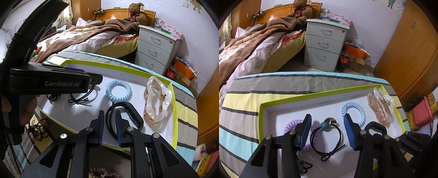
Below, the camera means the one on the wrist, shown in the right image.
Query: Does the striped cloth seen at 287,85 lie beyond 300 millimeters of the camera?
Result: no
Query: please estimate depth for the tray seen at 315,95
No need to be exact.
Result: 137 millimeters or so.
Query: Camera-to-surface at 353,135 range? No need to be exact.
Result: About 74 millimeters from the camera.
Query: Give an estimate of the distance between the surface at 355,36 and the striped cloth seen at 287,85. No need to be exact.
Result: 1192 millimeters
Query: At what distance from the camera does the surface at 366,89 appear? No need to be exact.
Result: Estimated at 186 millimeters.
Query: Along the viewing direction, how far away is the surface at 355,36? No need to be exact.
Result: Close to 927 millimeters.
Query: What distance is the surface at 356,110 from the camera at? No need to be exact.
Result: That's 169 millimeters.
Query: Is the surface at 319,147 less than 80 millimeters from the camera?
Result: no
